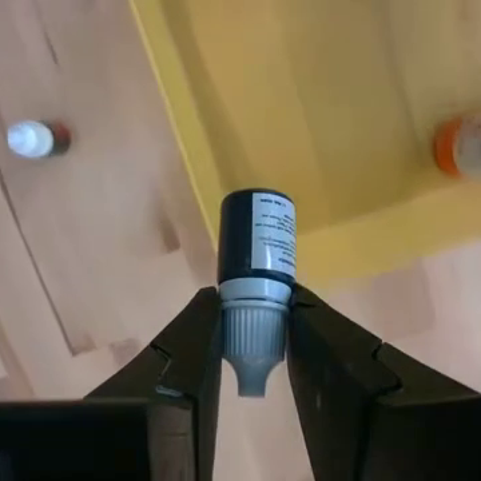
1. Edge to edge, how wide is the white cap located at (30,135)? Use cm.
About 2.1 cm, judging by the image.
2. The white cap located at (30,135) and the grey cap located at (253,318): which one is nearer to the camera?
Looks like the grey cap.
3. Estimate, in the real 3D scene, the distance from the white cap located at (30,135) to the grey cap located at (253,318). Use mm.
The distance is about 159 mm.
